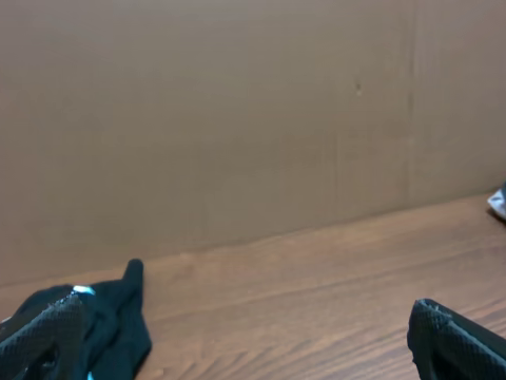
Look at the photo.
The black garment @ column 117, row 343 sits 0.429 m from the camera.
Measured in the wrist cam image, the black garment @ column 117, row 343's vertical distance from the end effector's aim line is 0.289 m down.
Lining my fingers up with the black garment @ column 117, row 343 takes a sideways move of 0.166 m to the left.
